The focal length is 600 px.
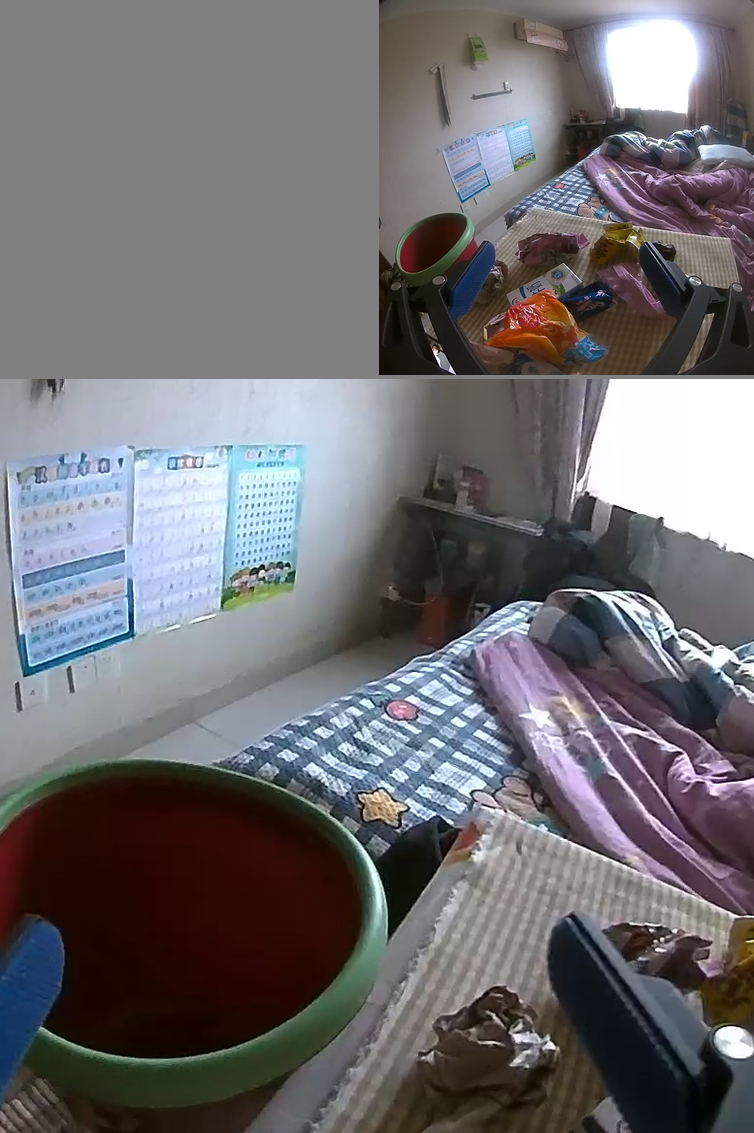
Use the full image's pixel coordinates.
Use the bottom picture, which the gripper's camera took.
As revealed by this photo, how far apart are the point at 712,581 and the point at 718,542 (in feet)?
0.629

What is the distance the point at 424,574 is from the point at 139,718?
68.38 inches

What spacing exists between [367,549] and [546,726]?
1599 millimetres

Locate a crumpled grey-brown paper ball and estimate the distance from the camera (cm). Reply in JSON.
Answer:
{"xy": [487, 1056], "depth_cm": 26.9}

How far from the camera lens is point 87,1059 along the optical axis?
0.209m

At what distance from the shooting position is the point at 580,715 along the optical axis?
4.589ft

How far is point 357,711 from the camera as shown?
1285mm

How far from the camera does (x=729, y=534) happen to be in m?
2.339

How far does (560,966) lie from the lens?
98 mm

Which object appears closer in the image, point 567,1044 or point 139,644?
point 567,1044

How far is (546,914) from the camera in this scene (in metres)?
0.415

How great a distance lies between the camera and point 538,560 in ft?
8.392

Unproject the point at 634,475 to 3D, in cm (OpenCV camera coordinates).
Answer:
(127.4, -132.9, 246.5)

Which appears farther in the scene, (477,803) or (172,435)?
(172,435)

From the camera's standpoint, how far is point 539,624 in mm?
1708

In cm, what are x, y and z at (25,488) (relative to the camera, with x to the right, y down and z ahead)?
(-82.5, -65.0, 114.6)

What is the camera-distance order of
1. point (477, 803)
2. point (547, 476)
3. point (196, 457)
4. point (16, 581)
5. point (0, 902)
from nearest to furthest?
point (0, 902) < point (477, 803) < point (16, 581) < point (196, 457) < point (547, 476)

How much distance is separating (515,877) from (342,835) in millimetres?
158
